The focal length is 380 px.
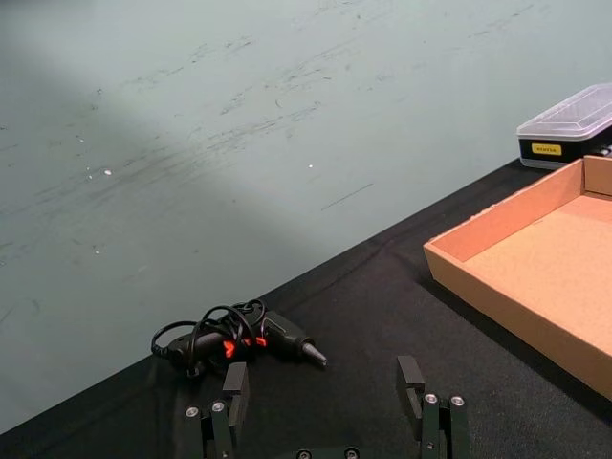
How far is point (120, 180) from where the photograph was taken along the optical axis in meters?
0.618

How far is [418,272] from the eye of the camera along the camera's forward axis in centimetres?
37.8

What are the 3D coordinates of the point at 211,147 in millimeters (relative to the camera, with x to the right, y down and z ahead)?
(-164, -131, 646)

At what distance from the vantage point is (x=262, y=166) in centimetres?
68.2

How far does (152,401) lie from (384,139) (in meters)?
0.591

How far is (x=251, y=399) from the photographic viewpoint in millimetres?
308

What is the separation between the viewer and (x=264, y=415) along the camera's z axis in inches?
11.48

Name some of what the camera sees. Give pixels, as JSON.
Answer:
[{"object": "coiled cable", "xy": [244, 337]}]

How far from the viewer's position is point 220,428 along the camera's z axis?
5.15 inches

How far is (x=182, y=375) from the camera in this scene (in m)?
0.367

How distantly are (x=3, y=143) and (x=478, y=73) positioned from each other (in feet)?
2.774

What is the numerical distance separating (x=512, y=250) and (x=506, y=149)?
57.5 cm

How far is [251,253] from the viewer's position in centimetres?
72.6

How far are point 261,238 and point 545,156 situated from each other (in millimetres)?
476

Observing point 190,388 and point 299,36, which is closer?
point 190,388

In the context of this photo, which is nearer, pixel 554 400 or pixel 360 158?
pixel 554 400

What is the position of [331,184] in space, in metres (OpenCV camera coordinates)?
(0.046, -0.077, 0.734)

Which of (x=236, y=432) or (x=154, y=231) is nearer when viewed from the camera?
(x=236, y=432)
